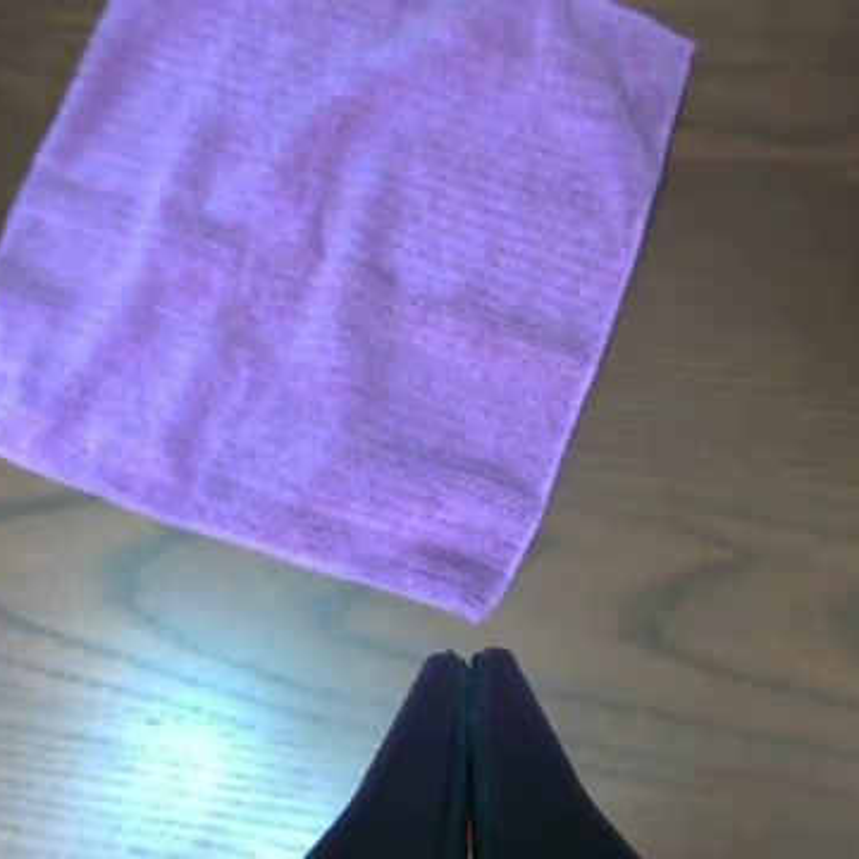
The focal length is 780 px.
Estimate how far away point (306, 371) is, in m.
0.35
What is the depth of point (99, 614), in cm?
35.0
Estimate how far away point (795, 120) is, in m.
0.36
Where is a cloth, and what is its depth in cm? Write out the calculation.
Location: (304, 287)
Endpoints: (45, 140), (605, 338)
Span in the image = sqrt((605 - 45)^2 + (338 - 140)^2) = 594 px
True span ≈ 28.8 cm
Depth = focal length * true span / span in the image = 780 * 28.8 / 594 = 37.8 cm
